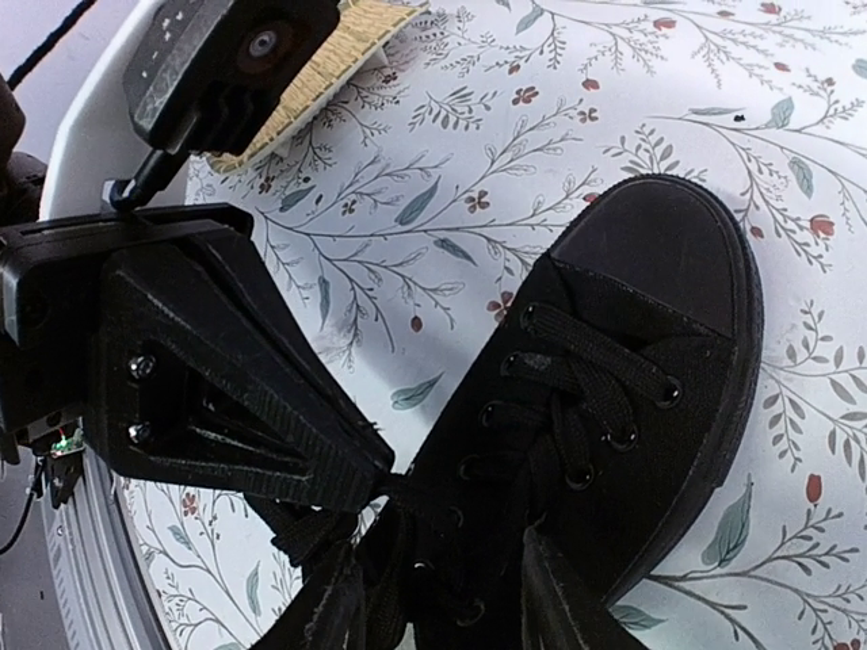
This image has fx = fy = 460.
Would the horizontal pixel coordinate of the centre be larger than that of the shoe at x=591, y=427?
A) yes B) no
B) no

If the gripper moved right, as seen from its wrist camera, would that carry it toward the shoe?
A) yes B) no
A) yes

